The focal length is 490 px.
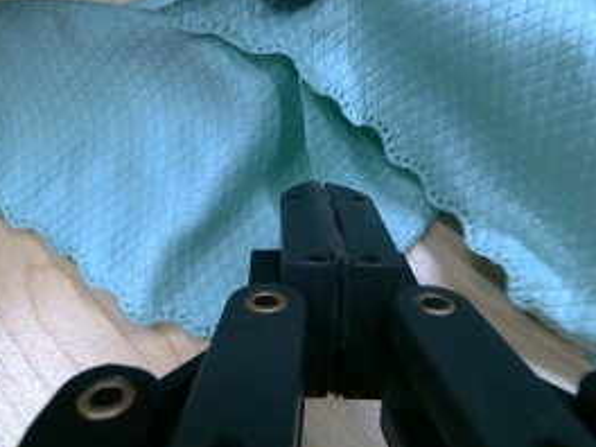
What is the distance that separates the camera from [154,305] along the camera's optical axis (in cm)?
10.9

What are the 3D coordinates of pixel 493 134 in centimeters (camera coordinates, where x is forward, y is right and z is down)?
(10.2, 4.0, -1.8)

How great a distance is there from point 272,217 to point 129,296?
37 millimetres

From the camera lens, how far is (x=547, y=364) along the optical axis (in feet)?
0.35

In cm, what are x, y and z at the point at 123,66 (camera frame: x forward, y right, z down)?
(12.1, -4.4, -4.0)

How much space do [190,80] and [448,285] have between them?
0.08m

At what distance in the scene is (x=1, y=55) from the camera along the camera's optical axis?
5.18 inches

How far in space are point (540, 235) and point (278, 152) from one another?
2.42 inches

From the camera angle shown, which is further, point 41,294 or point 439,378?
point 41,294

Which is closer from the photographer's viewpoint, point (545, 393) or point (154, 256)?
point (545, 393)

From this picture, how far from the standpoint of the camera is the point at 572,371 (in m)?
0.10

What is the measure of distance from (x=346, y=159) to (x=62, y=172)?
72mm

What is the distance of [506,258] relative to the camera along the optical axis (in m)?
0.11

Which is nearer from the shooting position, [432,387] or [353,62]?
[432,387]

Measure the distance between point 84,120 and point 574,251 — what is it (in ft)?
0.38

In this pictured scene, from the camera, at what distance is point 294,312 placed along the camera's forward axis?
6.4cm

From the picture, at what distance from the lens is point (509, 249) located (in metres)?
0.11

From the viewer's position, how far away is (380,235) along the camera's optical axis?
0.08 meters

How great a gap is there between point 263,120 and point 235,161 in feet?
0.04

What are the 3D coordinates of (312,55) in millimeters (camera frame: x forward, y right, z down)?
(107, 3, -37)

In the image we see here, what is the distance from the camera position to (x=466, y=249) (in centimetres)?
11.8
